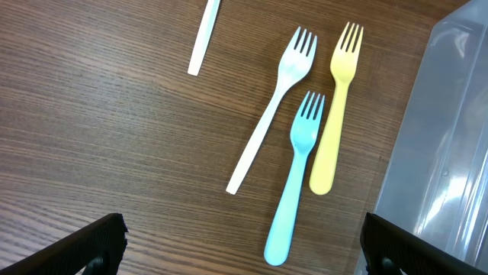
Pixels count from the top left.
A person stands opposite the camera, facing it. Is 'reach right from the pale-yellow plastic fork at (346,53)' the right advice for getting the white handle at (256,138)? yes
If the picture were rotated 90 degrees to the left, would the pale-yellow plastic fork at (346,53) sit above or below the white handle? above
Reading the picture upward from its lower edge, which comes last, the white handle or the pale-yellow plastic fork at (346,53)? the pale-yellow plastic fork
